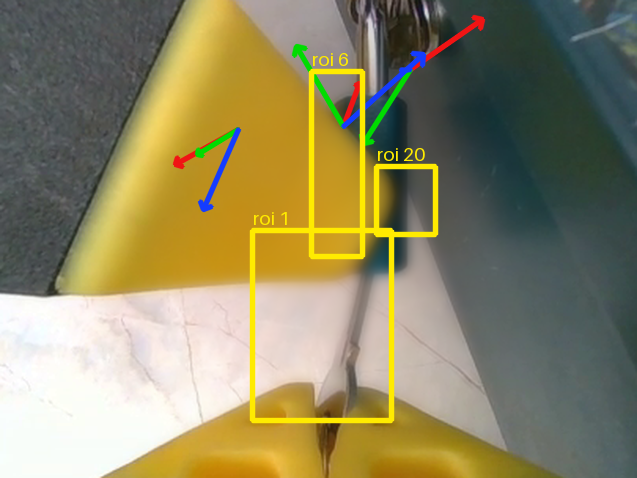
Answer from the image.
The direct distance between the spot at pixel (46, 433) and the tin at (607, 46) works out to 171 millimeters.
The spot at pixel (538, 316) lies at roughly 89 millimeters from the camera.
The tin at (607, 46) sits 55 millimeters from the camera.
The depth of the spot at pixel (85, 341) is 181 millimeters.
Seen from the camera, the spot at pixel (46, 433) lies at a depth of 174 millimeters.
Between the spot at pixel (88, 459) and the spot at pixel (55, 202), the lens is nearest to the spot at pixel (55, 202).
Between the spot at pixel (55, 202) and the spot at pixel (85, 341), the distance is 132 millimeters.
